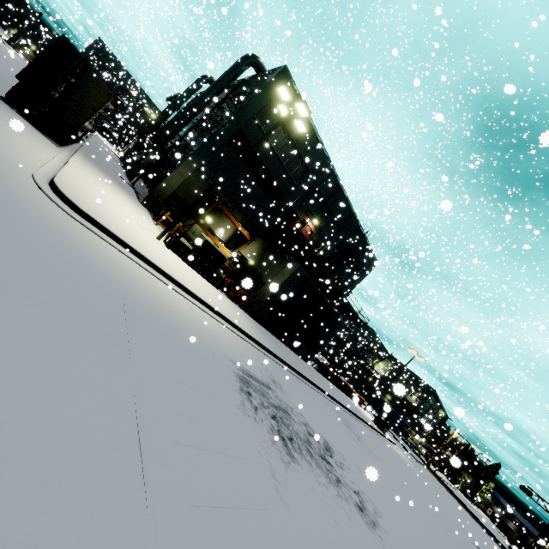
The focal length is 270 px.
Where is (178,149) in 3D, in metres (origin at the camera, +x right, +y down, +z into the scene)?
(-8.52, -11.12, 24.45)

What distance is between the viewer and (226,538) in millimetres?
3311

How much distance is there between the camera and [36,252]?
4906mm

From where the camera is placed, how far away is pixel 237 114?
20.4m

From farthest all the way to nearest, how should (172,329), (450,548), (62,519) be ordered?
(450,548) → (172,329) → (62,519)

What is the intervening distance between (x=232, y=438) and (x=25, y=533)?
3601 mm

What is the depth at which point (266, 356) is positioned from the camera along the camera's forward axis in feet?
45.8

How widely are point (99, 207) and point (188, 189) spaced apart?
12060mm

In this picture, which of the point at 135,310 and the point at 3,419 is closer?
the point at 3,419

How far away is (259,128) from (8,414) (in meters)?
23.2

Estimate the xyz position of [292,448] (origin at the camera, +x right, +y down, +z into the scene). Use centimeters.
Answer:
(46, 453, 716)

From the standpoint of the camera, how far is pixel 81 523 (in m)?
2.28

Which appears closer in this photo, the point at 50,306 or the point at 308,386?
the point at 50,306

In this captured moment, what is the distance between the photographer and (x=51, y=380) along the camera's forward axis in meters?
3.11

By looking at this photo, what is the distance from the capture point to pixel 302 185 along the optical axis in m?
24.8

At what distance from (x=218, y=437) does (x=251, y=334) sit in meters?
8.70

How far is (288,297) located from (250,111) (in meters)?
14.3

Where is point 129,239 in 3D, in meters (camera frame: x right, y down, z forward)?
(-5.04, -1.21, 9.56)

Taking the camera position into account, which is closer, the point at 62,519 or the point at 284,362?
the point at 62,519

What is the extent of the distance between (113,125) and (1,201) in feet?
267

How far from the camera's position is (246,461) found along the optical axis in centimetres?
496

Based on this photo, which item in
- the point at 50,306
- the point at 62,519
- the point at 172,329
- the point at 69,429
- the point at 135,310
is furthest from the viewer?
the point at 172,329

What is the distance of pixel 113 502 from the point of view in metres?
2.61
